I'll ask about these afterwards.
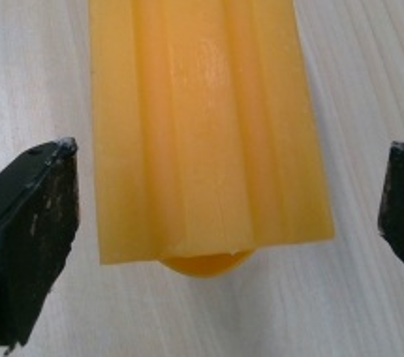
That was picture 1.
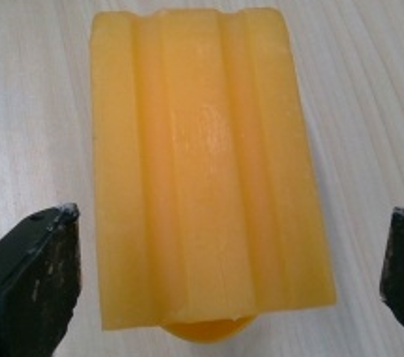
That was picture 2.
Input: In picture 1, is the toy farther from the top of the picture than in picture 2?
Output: no
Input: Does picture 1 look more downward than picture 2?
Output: yes
